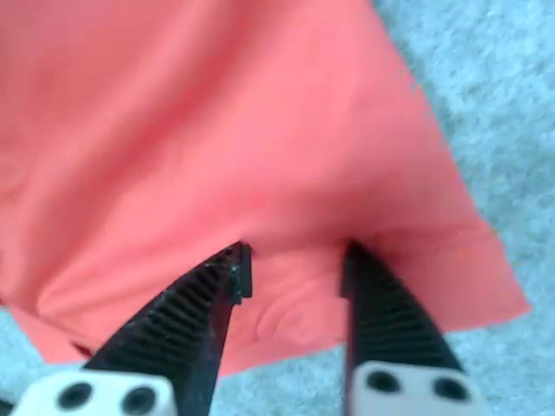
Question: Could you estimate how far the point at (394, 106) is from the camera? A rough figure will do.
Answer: 11 centimetres

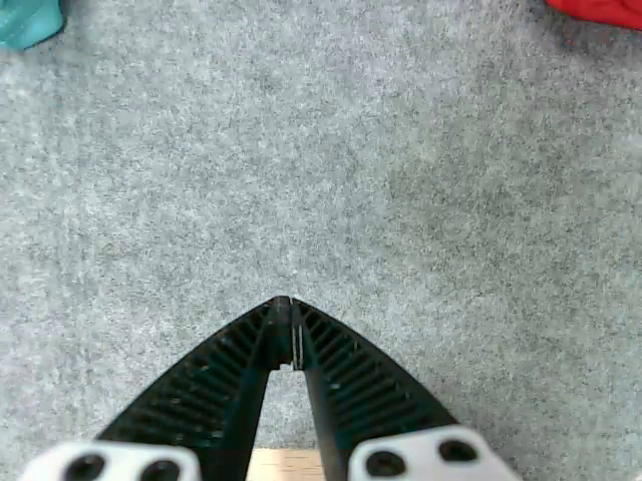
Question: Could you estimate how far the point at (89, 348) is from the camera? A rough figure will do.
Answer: 21 centimetres

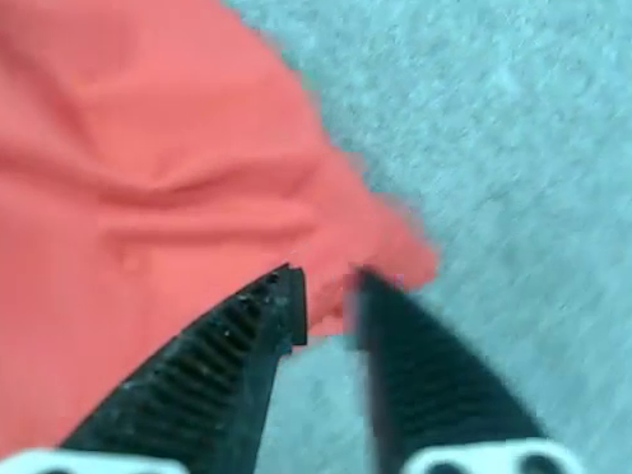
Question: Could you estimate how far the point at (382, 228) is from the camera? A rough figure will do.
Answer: 25 centimetres

